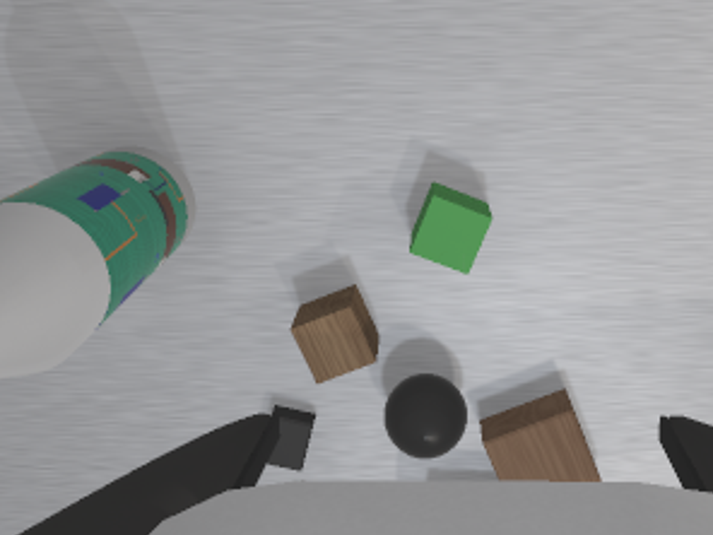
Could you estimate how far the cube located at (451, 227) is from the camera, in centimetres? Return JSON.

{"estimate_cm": 36}

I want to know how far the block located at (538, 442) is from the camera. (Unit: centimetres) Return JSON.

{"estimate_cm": 40}

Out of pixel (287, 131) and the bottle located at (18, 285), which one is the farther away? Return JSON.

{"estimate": "pixel (287, 131)"}

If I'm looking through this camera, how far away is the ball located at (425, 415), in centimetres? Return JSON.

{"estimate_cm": 38}

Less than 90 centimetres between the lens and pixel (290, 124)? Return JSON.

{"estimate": true}

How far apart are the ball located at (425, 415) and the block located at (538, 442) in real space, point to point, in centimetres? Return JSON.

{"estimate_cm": 6}

